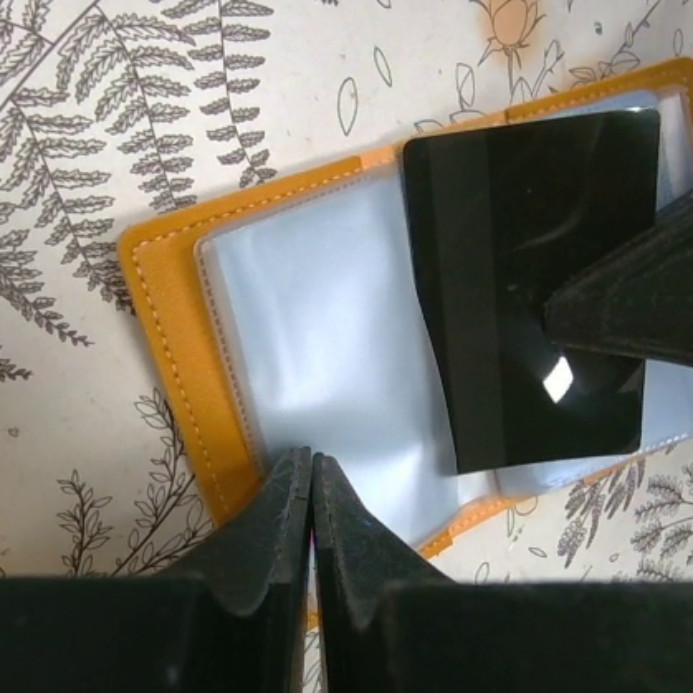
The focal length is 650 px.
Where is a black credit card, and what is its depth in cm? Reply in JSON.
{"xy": [520, 205], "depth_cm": 14.9}
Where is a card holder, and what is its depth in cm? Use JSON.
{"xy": [189, 343], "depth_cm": 13.5}
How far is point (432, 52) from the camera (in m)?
0.155
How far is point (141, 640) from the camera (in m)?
0.032
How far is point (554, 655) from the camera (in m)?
0.032
